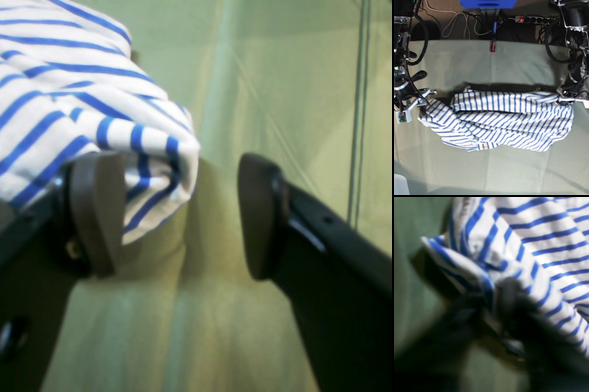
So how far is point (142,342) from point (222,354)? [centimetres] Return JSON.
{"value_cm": 5.5}
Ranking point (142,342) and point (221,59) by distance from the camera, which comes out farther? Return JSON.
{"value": "point (221,59)"}
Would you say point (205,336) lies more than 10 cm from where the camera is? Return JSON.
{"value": true}
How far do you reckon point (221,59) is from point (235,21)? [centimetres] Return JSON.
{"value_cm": 4.5}
